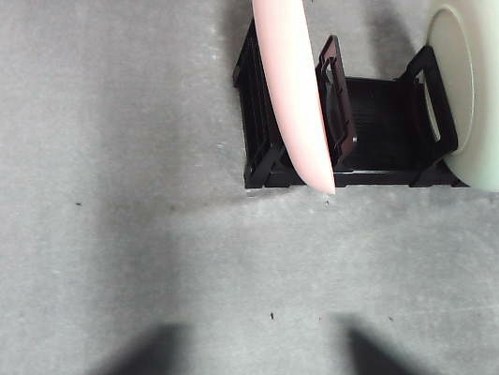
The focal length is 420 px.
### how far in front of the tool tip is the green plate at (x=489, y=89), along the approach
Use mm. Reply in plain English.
Projected onto the approach axis, the distance from the fingertips to the green plate at (x=489, y=89) comes to 203 mm.

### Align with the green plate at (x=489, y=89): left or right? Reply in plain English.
Relative to the gripper, the green plate at (x=489, y=89) is on the right.

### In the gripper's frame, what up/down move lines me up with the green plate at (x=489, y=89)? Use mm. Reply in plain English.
The TCP, moving up or down in gripper coordinates to center on the green plate at (x=489, y=89), needs to go 56 mm up.

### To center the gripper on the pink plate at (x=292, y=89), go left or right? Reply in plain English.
To bring the tool in line with the pink plate at (x=292, y=89), nudge it right.

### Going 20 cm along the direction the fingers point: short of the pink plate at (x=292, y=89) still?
Nope

